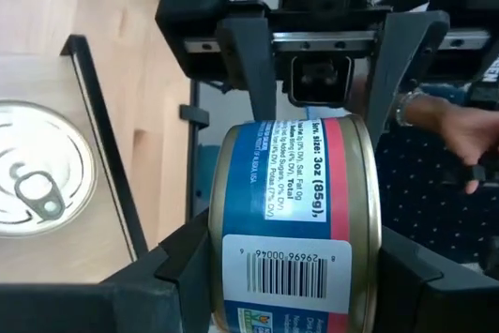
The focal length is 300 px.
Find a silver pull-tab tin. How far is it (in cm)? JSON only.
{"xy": [16, 183], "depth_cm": 18.5}
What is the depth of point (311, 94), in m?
0.192
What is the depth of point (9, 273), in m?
0.208
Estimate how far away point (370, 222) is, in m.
0.076
